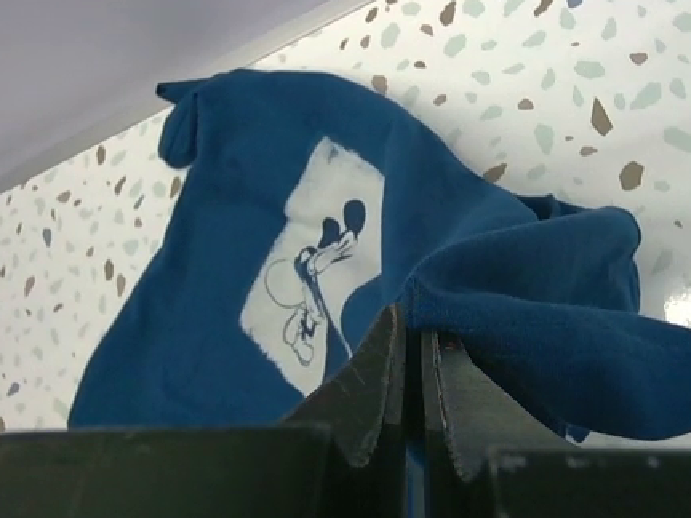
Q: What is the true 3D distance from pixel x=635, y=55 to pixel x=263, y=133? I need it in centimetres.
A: Approximately 29.0 cm.
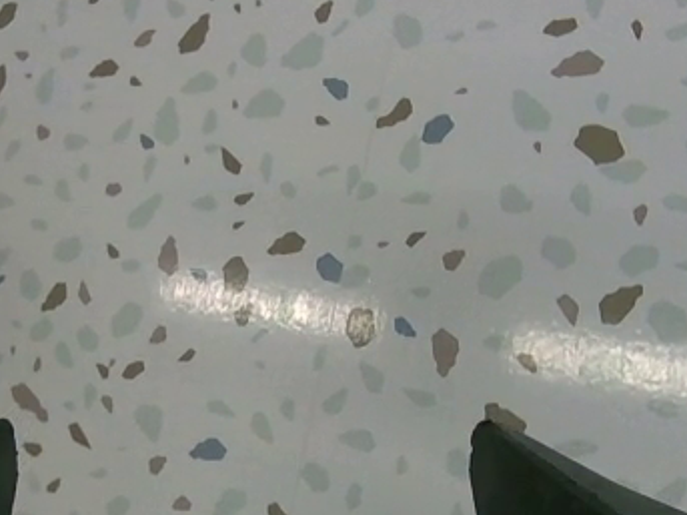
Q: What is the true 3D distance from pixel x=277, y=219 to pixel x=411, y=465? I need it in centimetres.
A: Approximately 13.6 cm.
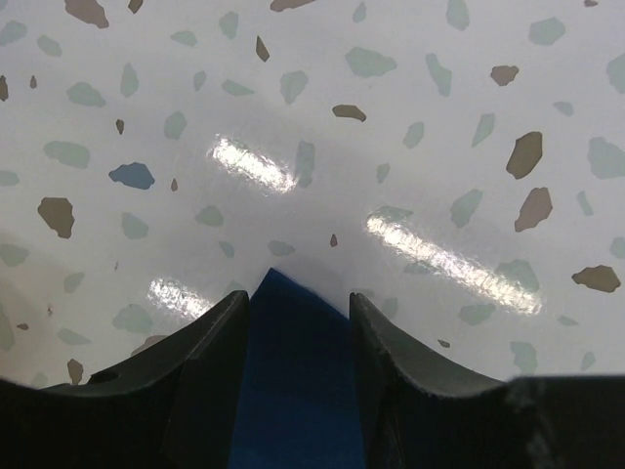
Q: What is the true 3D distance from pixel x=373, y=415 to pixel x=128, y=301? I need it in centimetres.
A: Approximately 12.6 cm.
